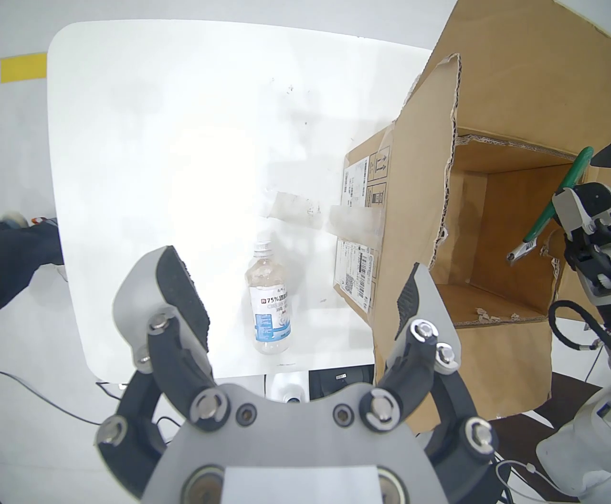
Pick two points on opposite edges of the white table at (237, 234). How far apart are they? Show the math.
Real size ~ 59.8 cm
Endpoints: (237, 23), (237, 376)
Apparent size = 376 - 23 = 353 px
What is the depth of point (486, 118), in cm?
23.8
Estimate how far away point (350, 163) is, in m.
0.361
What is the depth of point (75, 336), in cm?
93.6
